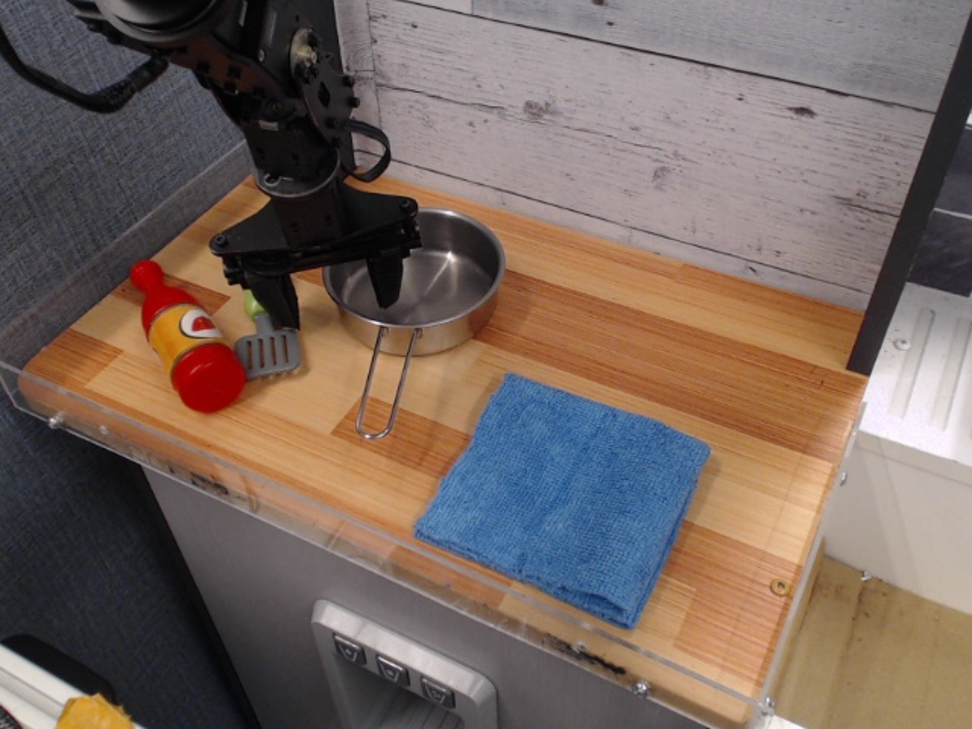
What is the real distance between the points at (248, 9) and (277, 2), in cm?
1.2
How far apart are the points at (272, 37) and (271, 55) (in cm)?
0.6
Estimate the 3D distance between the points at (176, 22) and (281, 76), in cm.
6.6
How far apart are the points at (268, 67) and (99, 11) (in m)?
0.06
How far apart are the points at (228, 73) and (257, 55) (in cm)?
2.1
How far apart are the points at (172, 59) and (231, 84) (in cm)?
2.5
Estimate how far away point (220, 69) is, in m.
0.34
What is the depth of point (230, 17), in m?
0.31
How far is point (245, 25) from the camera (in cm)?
32.5
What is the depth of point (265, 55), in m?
0.33
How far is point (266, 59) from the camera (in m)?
0.33
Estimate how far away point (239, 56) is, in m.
0.32
